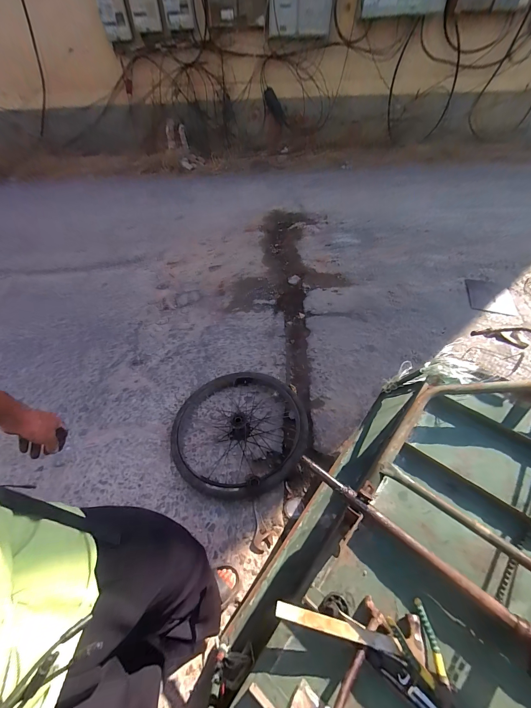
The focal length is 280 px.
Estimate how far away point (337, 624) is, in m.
0.622
